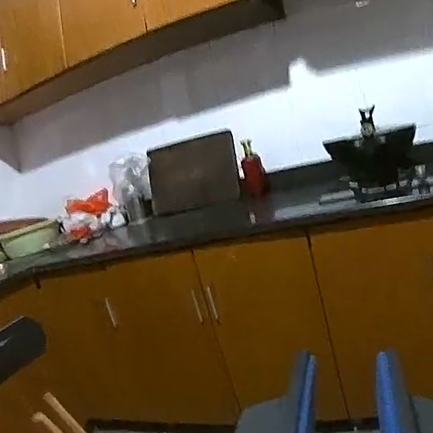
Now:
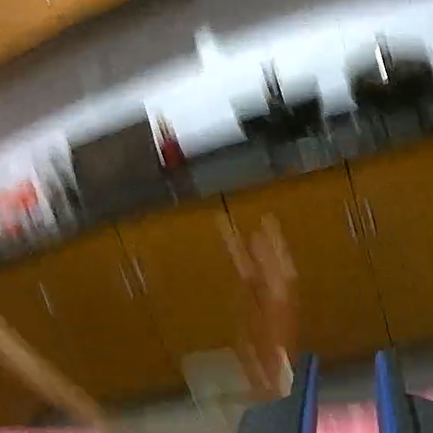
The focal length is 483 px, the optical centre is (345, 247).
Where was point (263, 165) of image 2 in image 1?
[347, 195]
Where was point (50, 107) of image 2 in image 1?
[131, 112]
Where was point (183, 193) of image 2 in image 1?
[262, 216]
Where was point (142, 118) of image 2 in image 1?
[225, 134]
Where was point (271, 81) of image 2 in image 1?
[364, 107]
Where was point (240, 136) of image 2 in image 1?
[326, 162]
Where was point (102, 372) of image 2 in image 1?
[158, 387]
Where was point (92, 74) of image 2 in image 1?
[177, 84]
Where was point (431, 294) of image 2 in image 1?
out of view
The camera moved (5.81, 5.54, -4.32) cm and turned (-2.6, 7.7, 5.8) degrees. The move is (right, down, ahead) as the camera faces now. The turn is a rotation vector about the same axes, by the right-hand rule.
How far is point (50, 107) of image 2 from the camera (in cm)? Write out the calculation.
In image 1: (131, 112)
Lens distortion: too large to triangulate
Estimated depth ~ 185.2 cm
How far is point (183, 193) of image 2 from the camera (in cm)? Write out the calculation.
In image 1: (262, 216)
Lens distortion: too large to triangulate
Estimated depth ~ 142.2 cm
